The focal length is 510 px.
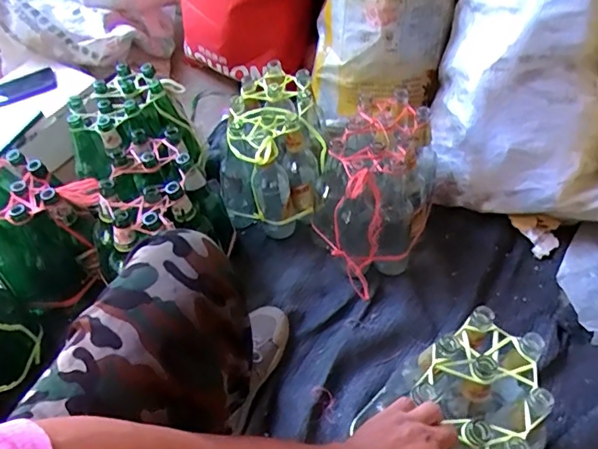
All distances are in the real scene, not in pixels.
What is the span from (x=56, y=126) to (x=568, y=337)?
1.189 meters

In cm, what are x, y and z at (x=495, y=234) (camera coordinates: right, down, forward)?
(40.0, 2.0, 103.4)

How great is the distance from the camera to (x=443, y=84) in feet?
3.420

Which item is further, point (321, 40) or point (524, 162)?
point (321, 40)

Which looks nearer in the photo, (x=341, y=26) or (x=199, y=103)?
(x=341, y=26)

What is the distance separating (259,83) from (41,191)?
0.445 metres

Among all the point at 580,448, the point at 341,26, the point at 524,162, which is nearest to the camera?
the point at 580,448

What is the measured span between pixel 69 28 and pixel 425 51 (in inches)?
39.45

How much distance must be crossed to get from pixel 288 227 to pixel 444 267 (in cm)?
32.4

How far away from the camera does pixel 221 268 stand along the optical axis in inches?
17.40

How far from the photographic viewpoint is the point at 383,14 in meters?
1.000

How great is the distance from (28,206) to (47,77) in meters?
0.785

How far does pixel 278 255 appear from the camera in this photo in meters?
1.033

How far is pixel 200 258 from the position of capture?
43.1cm

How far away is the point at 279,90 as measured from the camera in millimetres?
971

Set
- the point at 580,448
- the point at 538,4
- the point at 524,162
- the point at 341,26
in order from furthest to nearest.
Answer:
the point at 341,26 → the point at 524,162 → the point at 538,4 → the point at 580,448

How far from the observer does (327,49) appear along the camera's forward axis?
44.05 inches

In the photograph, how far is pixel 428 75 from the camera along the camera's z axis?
1074mm

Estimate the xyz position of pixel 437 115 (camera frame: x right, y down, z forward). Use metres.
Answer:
(0.287, -0.226, 1.048)

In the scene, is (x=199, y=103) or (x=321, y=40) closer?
(x=321, y=40)

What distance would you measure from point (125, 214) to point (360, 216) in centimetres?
39.2

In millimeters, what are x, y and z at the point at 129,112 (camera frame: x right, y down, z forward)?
(-341, -224, 1017)

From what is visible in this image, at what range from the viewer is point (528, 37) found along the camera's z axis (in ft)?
2.847
